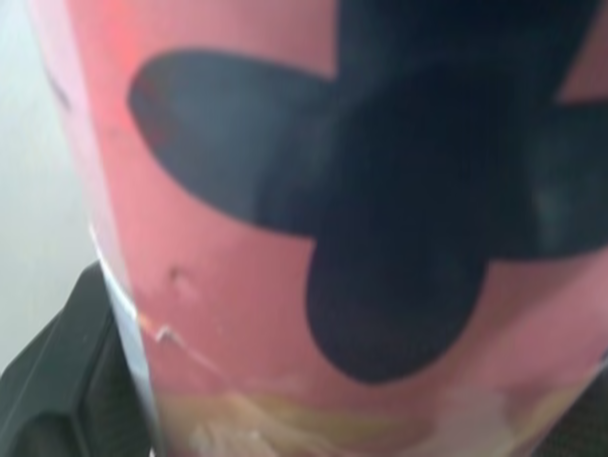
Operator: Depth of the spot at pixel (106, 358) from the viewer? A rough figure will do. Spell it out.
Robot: six centimetres
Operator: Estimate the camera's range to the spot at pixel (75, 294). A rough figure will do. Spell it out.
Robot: seven centimetres
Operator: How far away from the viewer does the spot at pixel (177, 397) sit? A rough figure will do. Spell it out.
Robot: six centimetres
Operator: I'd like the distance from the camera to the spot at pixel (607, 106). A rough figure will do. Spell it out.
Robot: four centimetres
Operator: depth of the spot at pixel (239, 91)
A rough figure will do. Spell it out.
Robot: four centimetres
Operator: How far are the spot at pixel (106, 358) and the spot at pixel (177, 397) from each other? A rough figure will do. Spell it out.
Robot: one centimetre
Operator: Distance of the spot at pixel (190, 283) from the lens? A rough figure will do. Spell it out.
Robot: five centimetres
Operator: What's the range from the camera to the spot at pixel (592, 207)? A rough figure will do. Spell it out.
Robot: five centimetres
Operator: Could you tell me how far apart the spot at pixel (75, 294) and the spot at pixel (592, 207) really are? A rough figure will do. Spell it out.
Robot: six centimetres
